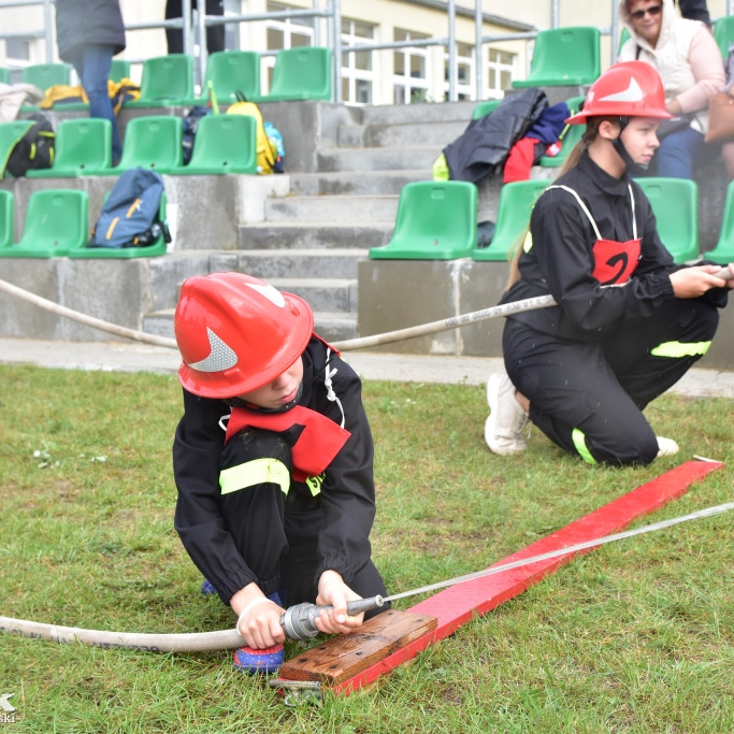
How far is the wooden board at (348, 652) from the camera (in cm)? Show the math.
Opposite edges: (294, 680), (424, 614)
Real size ≈ 37.0 cm
Apparent size = √((424 − 294)² + (680 − 614)²) = 146 px
Focal length ≈ 1160 px
Distance from the camera = focal length × real size / apparent size = 1160 × 37.0 / 146 = 294.0 cm
